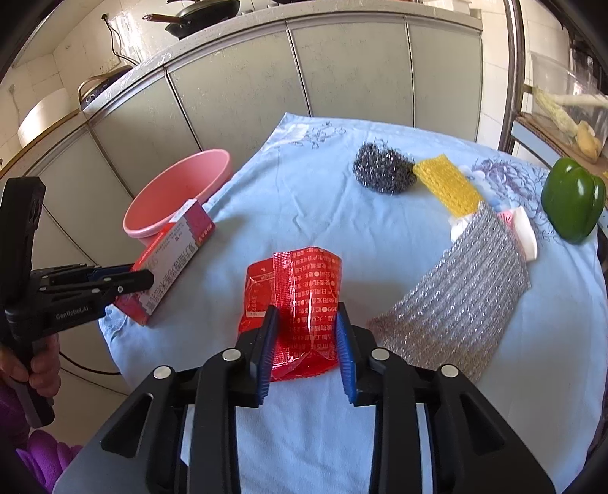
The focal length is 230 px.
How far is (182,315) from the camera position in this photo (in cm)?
18.6

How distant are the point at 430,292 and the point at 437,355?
0.041 m

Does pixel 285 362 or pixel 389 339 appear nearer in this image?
pixel 285 362

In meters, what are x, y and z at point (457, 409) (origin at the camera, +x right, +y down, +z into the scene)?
(0.044, 0.045, 0.045)

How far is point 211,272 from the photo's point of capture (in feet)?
0.697

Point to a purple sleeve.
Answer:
(41, 456)

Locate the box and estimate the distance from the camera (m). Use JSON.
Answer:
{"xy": [171, 262], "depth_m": 0.204}

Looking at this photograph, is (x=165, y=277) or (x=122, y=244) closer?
(x=165, y=277)

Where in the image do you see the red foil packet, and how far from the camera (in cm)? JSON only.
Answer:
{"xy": [300, 300], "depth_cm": 11.7}

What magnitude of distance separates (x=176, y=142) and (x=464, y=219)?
2.792 feet

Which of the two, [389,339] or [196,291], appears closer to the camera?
[389,339]

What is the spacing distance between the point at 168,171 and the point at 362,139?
0.380m

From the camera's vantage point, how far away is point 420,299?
0.431 ft

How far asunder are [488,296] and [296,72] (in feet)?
2.462

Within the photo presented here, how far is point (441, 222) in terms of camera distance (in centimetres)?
19.4

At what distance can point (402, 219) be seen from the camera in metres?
0.207

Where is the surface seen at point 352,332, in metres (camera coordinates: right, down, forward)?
(0.019, 0.033, 0.090)

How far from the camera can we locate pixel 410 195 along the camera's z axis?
222 mm

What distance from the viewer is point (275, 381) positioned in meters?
0.138

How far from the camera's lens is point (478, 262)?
4.89 inches
